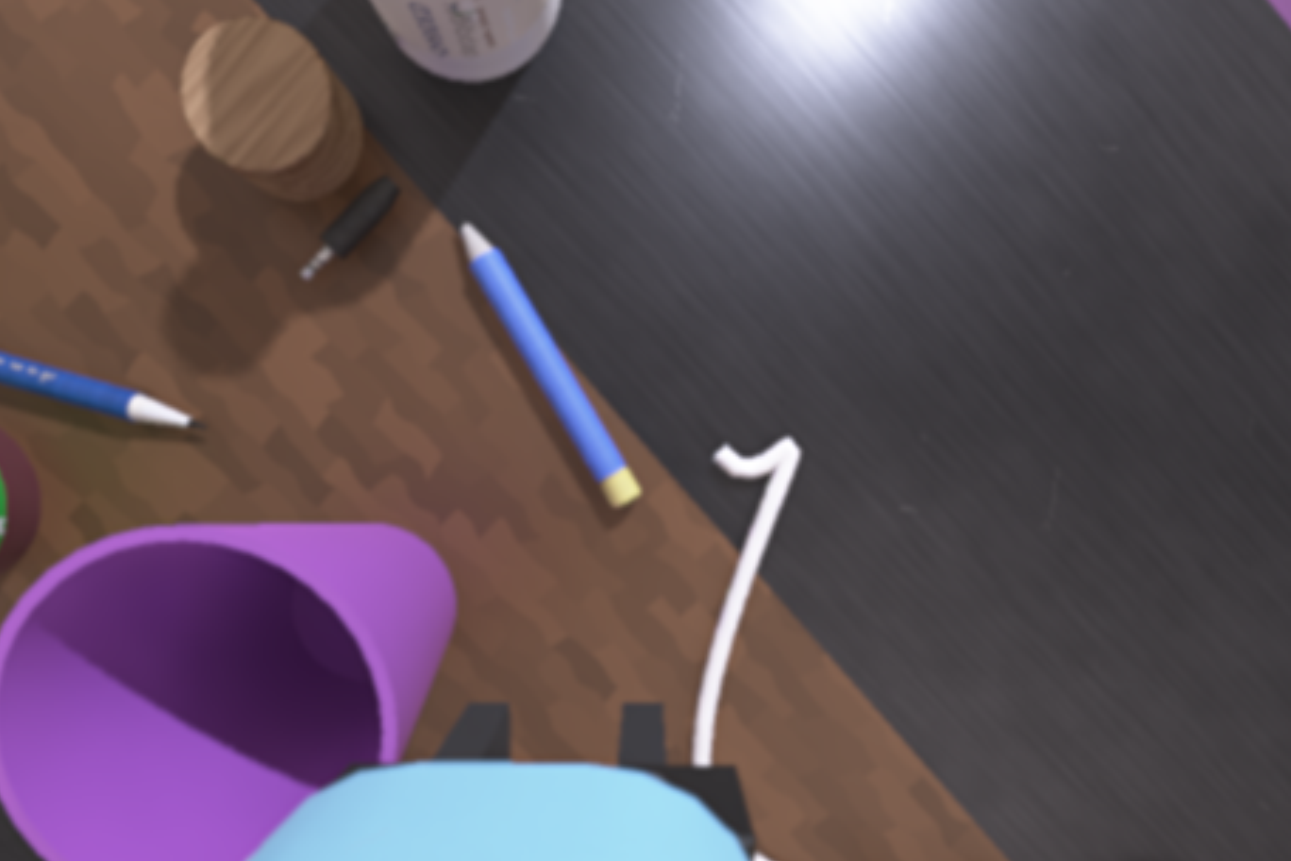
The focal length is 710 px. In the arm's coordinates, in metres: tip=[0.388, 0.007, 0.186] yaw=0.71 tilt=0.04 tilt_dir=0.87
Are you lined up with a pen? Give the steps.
Pen: pixel (43, 380)
Going straight down, the gripper lands at: (591, 602)
Gap right in the picture ≈ -0.187 m
Gap up in the picture ≈ 0.082 m
Picture right, in the arm's axes = (cos(yaw), sin(yaw)) = (cos(0.71), sin(0.71)) = (0.758, 0.652)
Picture up, in the arm's axes = (-sin(yaw), cos(yaw)) = (-0.652, 0.758)
Move = gap right × picture right + gap up × picture up = -0.187 × (0.758, 0.652) + 0.082 × (-0.652, 0.758) = (-0.195, -0.060) m
New position = tip + move = (0.388, 0.007) + (-0.195, -0.060) = (0.193, -0.053) m
Length of the move = √((-0.195)² + (-0.060)²) = 0.204 m
Lined up (within 0.02 m)? 0.204 ≥ 0.02, so no
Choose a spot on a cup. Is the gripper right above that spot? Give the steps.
Cup: pixel (205, 686)
Going straight down, the gripper lands at: (591, 602)
Gap right in the picture ≈ -0.113 m
Gap up in the picture ≈ -0.012 m
Picture right, in the arm's axes = (cos(yaw), sin(yaw)) = (cos(0.71), sin(0.71)) = (0.758, 0.652)
Picture up, in the arm's axes = (-sin(yaw), cos(yaw)) = (-0.652, 0.758)
Move = gap right × picture right + gap up × picture up = -0.113 × (0.758, 0.652) + (-0.012) × (-0.652, 0.758) = (-0.078, -0.083) m
New position = tip + move = (0.388, 0.007) + (-0.078, -0.083) = (0.310, -0.076) m
Length of the move = √((-0.078)² + (-0.083)²) = 0.114 m
Lined up (within 0.02 m)? 0.114 ≥ 0.02, so no
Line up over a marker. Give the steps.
Marker: pixel (547, 369)
Going straight down, the gripper lands at: (591, 602)
Gap right in the picture ≈ -0.014 m
Gap up in the picture ≈ 0.085 m
Picture right, in the arm's axes = (cos(yaw), sin(yaw)) = (cos(0.71), sin(0.71)) = (0.758, 0.652)
Picture up, in the arm's axes = (-sin(yaw), cos(yaw)) = (-0.652, 0.758)
Move = gap right × picture right + gap up × picture up = -0.014 × (0.758, 0.652) + 0.085 × (-0.652, 0.758) = (-0.066, 0.055) m
New position = tip + move = (0.388, 0.007) + (-0.066, 0.055) = (0.322, 0.062) m
Length of the move = √((-0.066)² + 0.055²) = 0.086 m
Already lined up (within 0.02 m)? 0.086 ≥ 0.02, so no
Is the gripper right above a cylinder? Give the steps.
Cylinder: pixel (270, 109)
Going straight down, the gripper lands at: (591, 602)
Gap right in the picture ≈ -0.097 m
Gap up in the picture ≈ 0.164 m
Picture right, in the arm's axes = (cos(yaw), sin(yaw)) = (cos(0.71), sin(0.71)) = (0.758, 0.652)
Picture up, in the arm's axes = (-sin(yaw), cos(yaw)) = (-0.652, 0.758)
Move = gap right × picture right + gap up × picture up = -0.097 × (0.758, 0.652) + 0.164 × (-0.652, 0.758) = (-0.180, 0.061) m
New position = tip + move = (0.388, 0.007) + (-0.180, 0.061) = (0.208, 0.068) m
Length of the move = √((-0.180)² + 0.061²) = 0.190 m
Lined up (within 0.02 m)? 0.190 ≥ 0.02, so no
